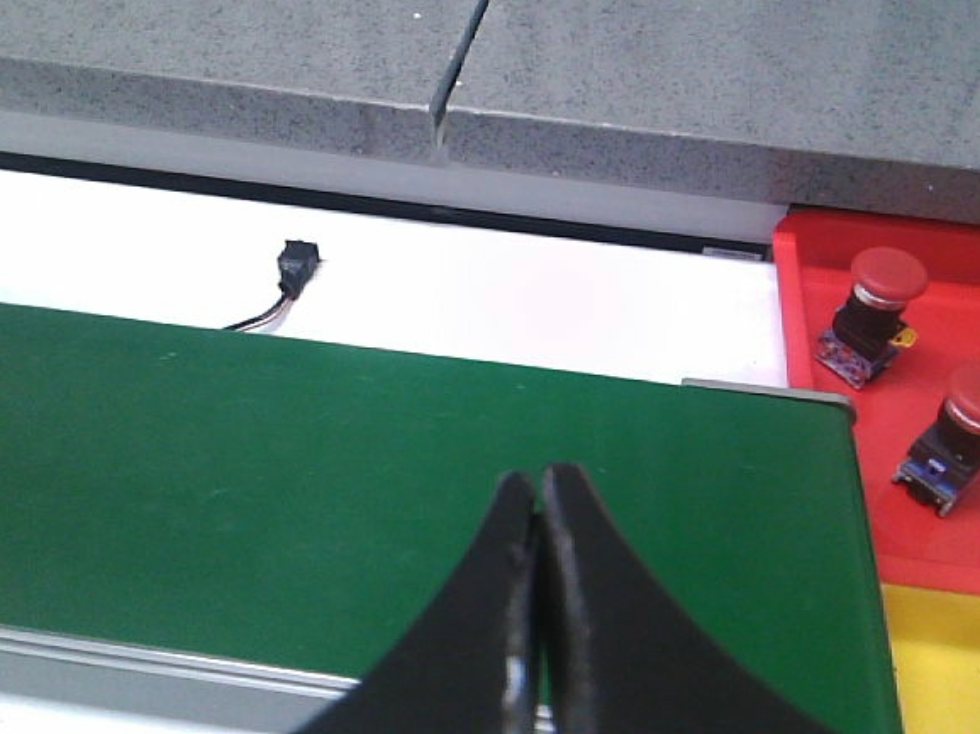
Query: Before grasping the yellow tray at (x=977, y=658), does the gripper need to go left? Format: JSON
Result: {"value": false}
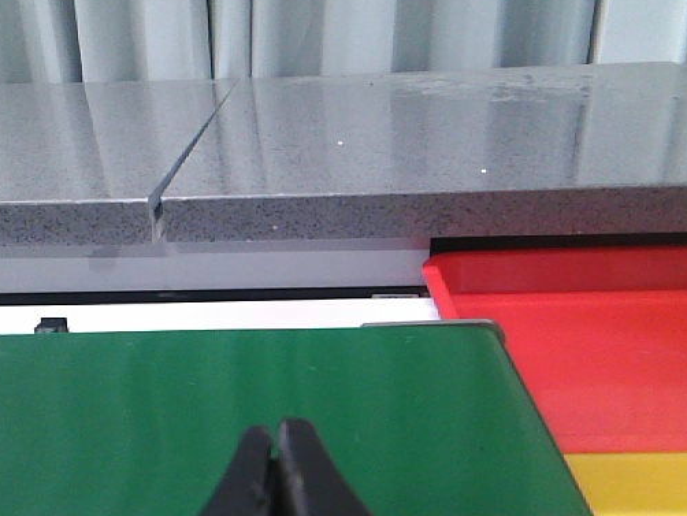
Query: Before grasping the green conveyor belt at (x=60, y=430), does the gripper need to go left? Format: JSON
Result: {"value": true}
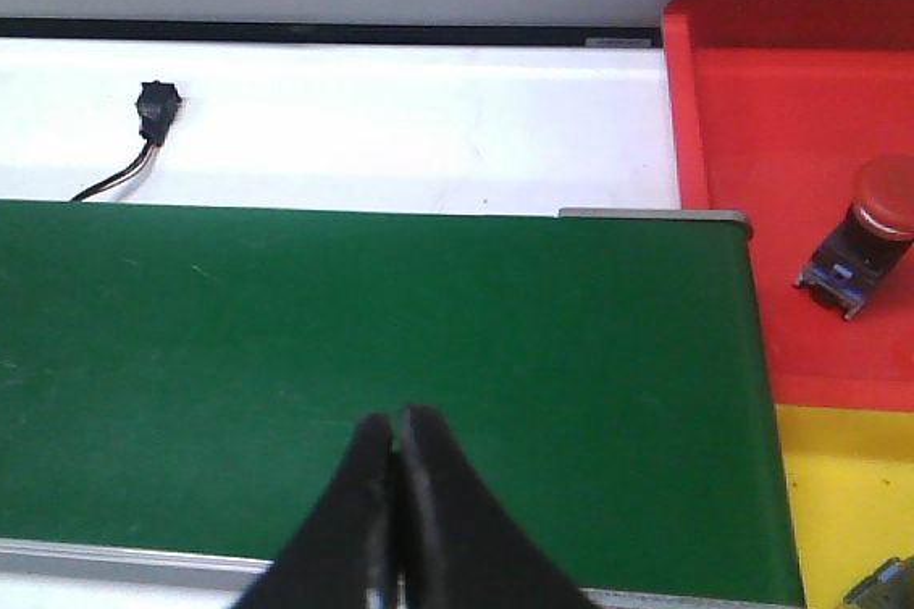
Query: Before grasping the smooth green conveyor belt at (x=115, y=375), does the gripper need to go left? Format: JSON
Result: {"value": true}
